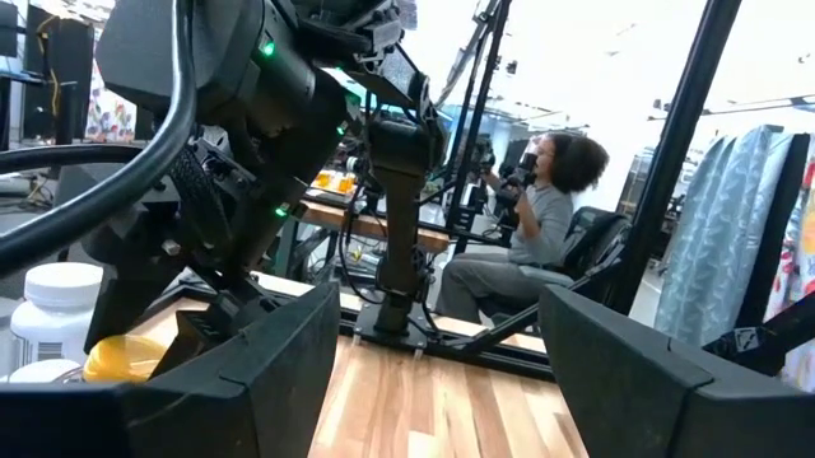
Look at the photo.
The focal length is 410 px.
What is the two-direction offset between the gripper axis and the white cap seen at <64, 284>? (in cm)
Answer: The sideways and vertical offset from the gripper's axis to the white cap seen at <64, 284> is 28.5 cm to the left and 9.4 cm down.
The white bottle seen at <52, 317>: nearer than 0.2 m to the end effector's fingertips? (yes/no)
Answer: no
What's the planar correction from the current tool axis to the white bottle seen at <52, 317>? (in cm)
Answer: You'd move 29.0 cm to the left and 11.6 cm down.
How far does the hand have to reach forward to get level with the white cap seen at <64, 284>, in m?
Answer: 0.192 m.
